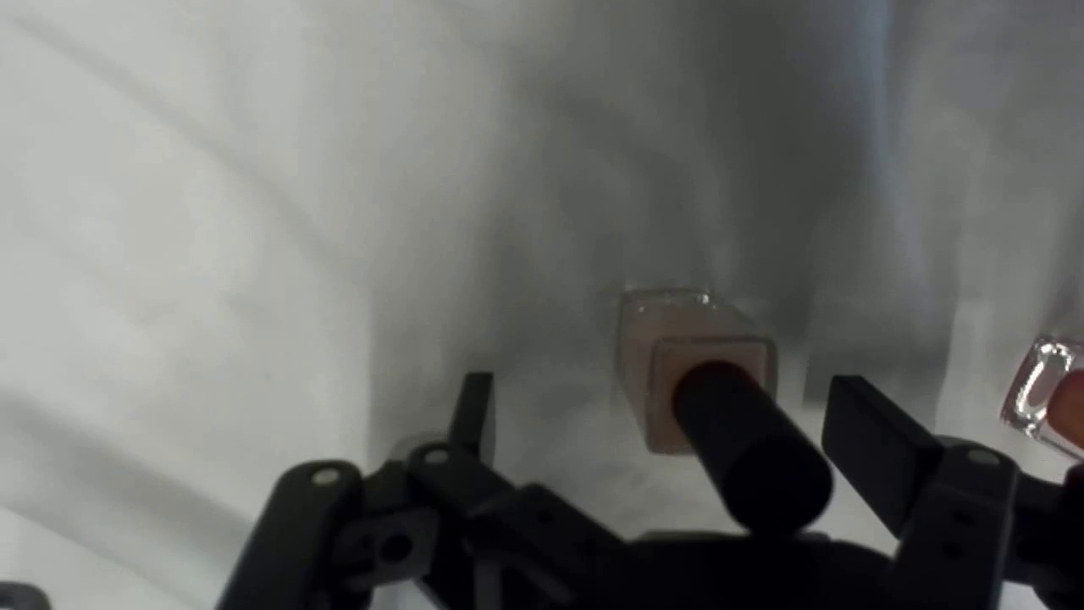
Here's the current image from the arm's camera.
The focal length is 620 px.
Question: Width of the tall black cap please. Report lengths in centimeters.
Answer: 1.6 centimeters

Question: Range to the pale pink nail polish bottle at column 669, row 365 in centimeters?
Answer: 12.5 centimeters

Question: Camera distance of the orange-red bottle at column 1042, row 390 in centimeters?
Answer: 16.9 centimeters

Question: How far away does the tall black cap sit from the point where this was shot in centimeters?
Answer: 9.3 centimeters

